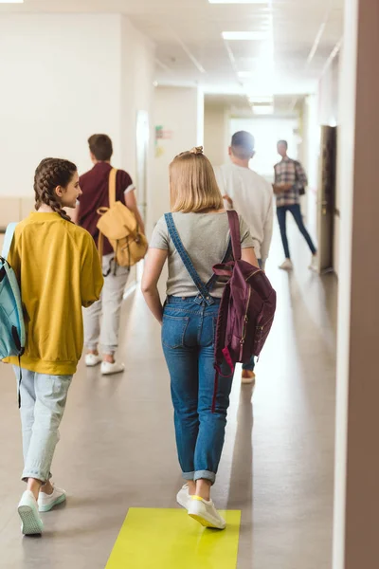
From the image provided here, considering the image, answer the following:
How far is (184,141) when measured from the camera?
18828mm

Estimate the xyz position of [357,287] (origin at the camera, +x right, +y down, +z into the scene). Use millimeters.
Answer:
(359, 7, 1817)

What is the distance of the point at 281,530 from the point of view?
3.37 m

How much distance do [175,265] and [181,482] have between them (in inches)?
44.2

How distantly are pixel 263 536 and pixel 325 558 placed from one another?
11.1 inches

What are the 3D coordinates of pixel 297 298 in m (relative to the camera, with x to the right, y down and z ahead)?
(1.17, 0.15, 9.30)

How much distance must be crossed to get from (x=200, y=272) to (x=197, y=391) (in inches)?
19.7

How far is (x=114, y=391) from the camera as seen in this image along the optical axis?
18.0ft

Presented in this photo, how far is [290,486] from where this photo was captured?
3.85 m

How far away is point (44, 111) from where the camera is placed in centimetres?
919

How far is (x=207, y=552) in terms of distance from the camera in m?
3.18

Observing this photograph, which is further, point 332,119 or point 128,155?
point 332,119

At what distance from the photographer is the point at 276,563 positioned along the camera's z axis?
3.08 meters

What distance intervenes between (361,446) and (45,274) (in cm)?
184

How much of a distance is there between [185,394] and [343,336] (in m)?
1.63

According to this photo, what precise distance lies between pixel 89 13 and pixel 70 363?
6.49m

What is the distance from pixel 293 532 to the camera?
335 cm

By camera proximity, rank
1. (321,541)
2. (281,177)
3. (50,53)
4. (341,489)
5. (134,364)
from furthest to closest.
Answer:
(281,177) → (50,53) → (134,364) → (321,541) → (341,489)

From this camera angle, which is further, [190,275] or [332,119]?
[332,119]

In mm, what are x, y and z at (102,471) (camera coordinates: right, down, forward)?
(-412, 888, 4047)

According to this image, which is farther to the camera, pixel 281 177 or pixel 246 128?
pixel 246 128

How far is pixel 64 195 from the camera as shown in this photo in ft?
11.5

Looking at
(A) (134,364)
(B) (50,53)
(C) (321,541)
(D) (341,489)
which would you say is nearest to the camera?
(D) (341,489)
